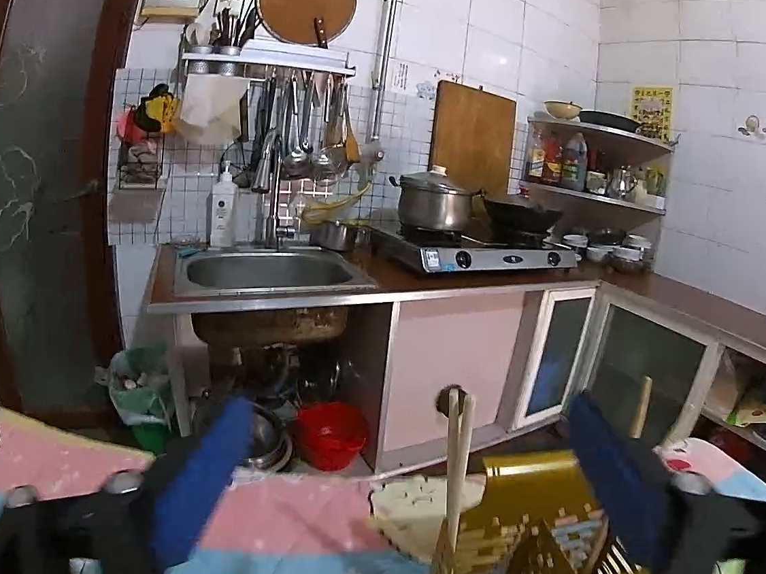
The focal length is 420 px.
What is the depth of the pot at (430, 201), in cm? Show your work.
Real span ~ 26.7 cm
Opposite edges: (397, 210), (478, 191)
Span in the image = sqrt((478 - 397)**2 + (210 - 191)**2) = 83 px
Distance from the camera = focal length * real span / span in the image = 420 * 26.7 / 83 = 135.1 cm
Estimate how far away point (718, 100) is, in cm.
143.9
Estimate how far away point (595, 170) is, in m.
1.862
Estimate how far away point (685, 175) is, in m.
1.666
